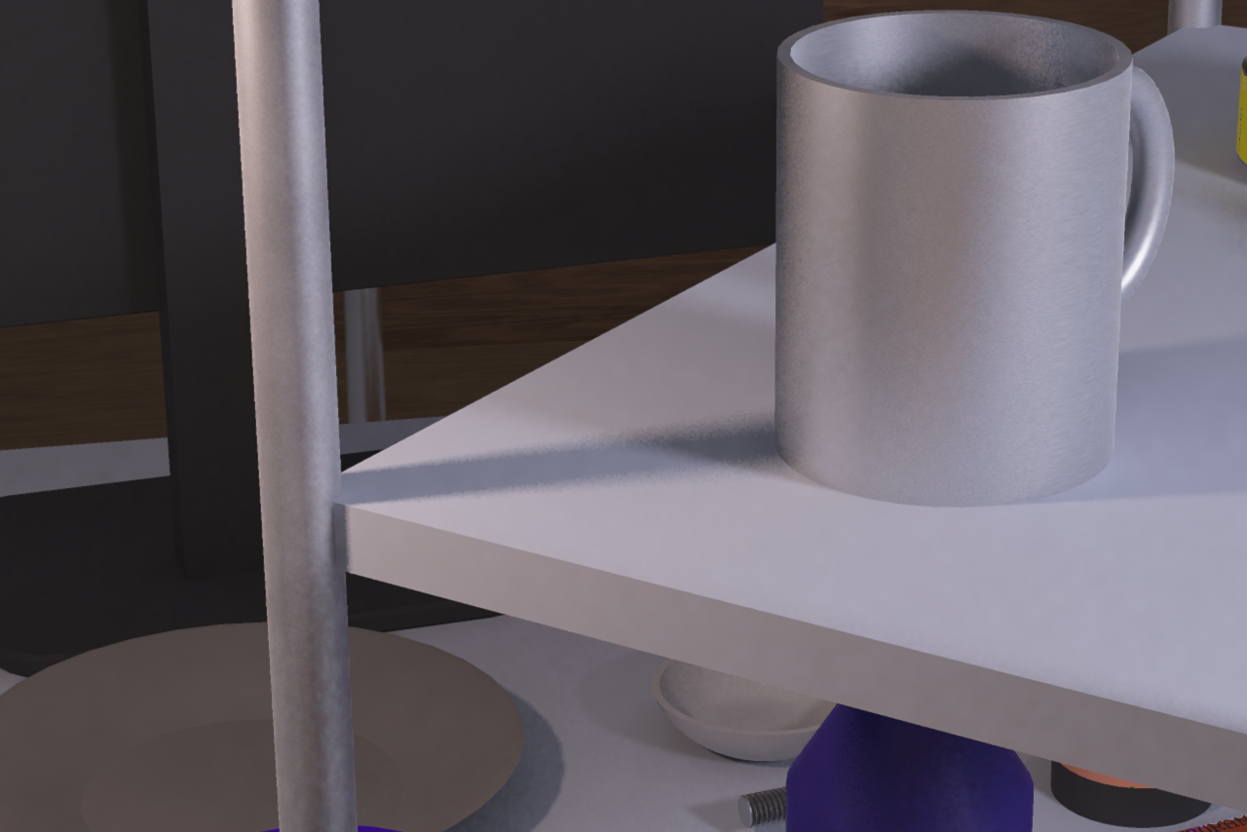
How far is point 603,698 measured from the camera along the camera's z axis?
3.916ft

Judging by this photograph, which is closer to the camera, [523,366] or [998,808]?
[998,808]

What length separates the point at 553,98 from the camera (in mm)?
1279

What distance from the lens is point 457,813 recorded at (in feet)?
3.487

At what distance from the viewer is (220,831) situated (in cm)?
109.1

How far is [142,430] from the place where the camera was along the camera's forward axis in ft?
10.932

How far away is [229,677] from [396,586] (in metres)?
0.103

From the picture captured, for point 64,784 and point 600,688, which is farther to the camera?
point 600,688

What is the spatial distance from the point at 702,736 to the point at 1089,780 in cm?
14.4

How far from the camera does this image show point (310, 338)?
0.694 meters

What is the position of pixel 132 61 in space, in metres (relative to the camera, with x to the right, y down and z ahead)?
(-0.189, -0.137, 1.222)

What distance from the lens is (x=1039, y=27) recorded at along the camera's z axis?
0.735m

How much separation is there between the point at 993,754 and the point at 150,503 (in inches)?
23.63

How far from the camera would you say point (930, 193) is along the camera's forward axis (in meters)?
0.679

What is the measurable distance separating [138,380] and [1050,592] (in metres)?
2.718

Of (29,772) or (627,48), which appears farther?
(627,48)

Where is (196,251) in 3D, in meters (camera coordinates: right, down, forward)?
(-0.166, -0.064, 1.228)
